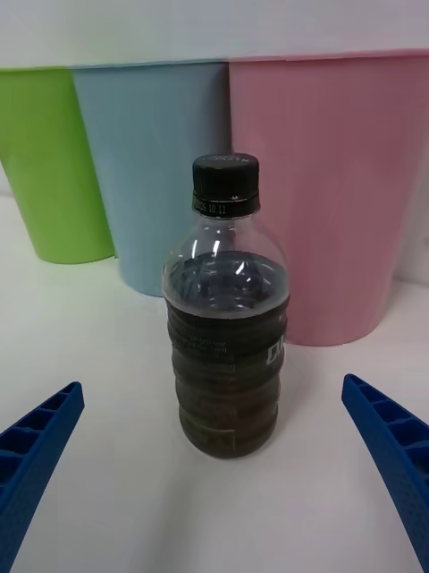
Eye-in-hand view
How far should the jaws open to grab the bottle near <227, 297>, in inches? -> Something like 2.3 inches.
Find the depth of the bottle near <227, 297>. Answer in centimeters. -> 16.3 centimeters from the camera.
